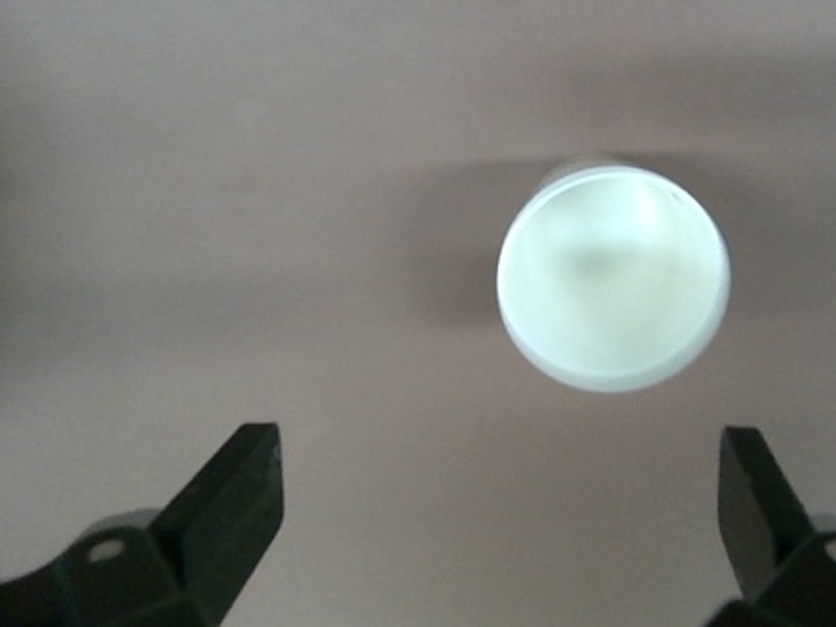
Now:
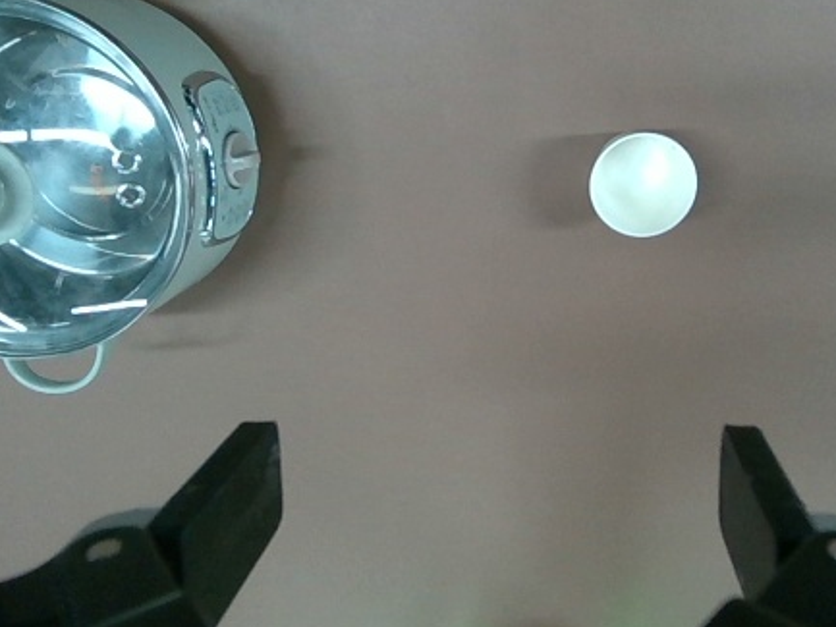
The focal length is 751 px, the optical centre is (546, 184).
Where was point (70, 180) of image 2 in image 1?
out of view
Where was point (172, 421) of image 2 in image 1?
out of view
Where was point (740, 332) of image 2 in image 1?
hidden
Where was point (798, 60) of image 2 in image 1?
out of view
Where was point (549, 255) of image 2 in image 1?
[444, 378]
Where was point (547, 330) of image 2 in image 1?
[443, 508]
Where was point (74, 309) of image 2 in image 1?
out of view
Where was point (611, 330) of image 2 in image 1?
[557, 507]
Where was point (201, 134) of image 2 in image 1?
out of view
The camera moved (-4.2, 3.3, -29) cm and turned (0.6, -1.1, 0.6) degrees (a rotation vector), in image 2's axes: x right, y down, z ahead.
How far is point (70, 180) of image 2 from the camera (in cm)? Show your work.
Same point in image 1: out of view, so can't triangulate
Estimated depth ≈ 54.0 cm
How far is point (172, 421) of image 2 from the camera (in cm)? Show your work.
Same point in image 1: out of view, so can't triangulate
Estimated depth ≈ 65.4 cm
